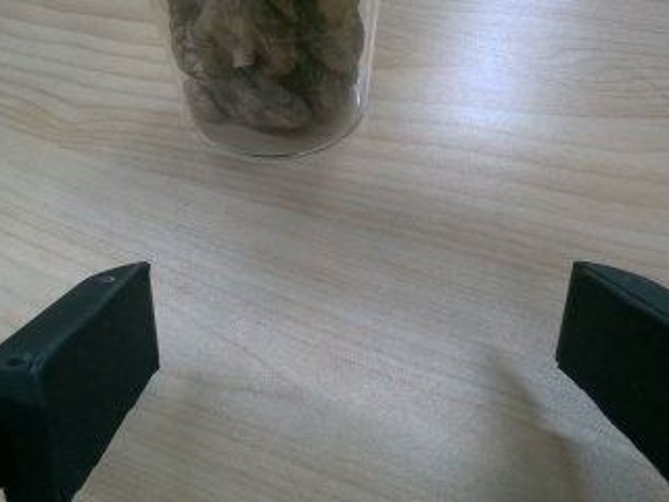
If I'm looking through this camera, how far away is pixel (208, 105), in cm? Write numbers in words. Thirteen centimetres.
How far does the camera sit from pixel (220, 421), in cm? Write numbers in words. Ten centimetres.
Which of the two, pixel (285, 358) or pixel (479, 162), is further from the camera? Pixel (479, 162).
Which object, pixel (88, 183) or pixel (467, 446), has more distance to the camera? Pixel (88, 183).
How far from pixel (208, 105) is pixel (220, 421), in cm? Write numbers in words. Nine centimetres.
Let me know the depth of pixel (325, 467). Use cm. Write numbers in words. Ten centimetres.
